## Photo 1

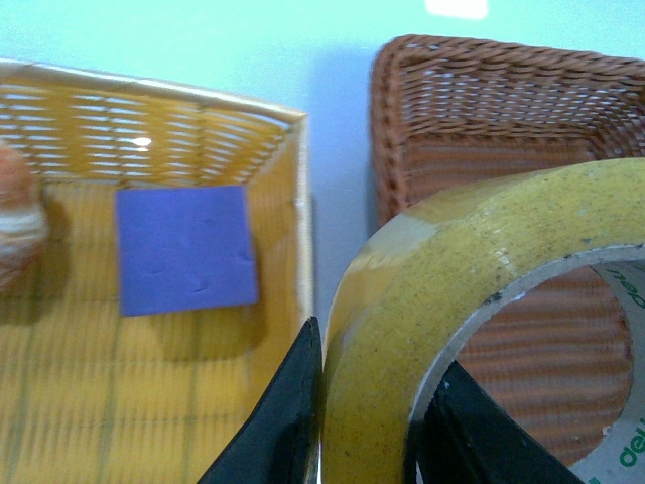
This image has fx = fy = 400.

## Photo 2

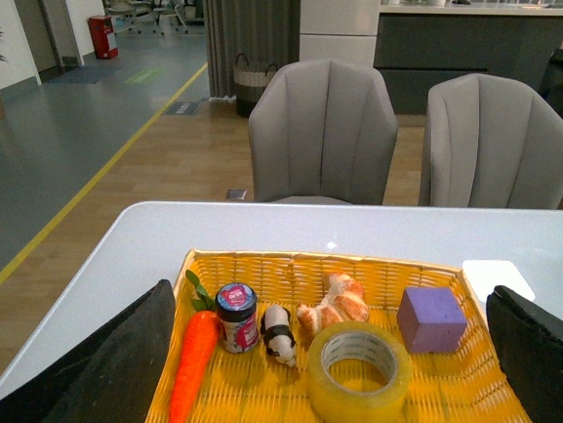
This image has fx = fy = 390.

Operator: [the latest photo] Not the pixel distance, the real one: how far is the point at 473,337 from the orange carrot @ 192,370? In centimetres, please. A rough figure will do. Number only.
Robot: 33
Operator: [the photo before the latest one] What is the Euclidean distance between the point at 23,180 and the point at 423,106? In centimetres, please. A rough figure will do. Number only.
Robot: 24
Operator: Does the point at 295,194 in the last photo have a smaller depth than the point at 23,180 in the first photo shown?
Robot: No
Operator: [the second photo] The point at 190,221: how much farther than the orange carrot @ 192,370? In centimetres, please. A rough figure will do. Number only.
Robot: 35
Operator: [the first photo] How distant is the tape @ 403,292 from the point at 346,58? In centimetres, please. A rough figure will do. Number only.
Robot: 28
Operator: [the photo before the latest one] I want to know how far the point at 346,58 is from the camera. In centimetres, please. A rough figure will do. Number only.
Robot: 31
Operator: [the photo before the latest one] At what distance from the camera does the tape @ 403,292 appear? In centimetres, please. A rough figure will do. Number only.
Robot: 7
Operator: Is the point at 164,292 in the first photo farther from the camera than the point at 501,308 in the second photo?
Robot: Yes
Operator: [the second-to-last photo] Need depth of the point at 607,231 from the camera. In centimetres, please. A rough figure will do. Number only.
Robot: 7
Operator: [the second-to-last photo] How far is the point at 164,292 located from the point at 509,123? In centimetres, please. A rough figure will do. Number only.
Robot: 27
